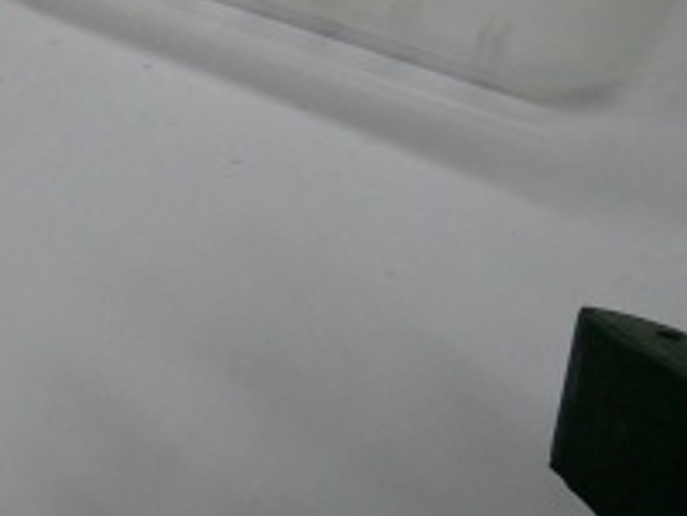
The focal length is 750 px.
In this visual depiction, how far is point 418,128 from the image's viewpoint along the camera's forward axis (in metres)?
0.204

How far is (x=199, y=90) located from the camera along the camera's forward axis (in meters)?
0.215

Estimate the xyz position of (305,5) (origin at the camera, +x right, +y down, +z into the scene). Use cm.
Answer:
(-1.2, -7.3, 22.4)

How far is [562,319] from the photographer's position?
0.166m

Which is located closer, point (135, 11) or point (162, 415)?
point (162, 415)

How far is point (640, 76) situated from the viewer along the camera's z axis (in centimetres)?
21.7

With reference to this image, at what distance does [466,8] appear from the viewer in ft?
0.648

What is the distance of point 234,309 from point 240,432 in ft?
0.100

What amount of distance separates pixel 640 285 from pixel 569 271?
1.4cm

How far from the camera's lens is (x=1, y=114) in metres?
0.209

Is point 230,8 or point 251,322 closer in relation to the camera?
point 251,322

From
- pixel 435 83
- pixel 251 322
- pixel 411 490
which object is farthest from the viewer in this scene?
pixel 435 83

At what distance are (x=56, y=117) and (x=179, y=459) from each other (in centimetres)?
11.6

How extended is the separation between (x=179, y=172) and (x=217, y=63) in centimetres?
4.6

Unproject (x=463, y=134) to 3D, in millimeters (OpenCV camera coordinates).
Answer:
(29, -31, 202)

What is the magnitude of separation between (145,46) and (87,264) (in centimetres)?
8.8

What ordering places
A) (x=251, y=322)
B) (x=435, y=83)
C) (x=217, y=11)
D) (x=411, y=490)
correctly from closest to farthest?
(x=411, y=490) < (x=251, y=322) < (x=435, y=83) < (x=217, y=11)

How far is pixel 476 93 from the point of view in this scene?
0.212 metres

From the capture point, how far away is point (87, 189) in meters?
0.189

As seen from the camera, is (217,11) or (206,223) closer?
(206,223)

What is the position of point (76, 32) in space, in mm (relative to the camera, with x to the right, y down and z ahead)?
(-86, -73, 234)

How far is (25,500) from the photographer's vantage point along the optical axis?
0.134 metres

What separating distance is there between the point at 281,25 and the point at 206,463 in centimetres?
14.5
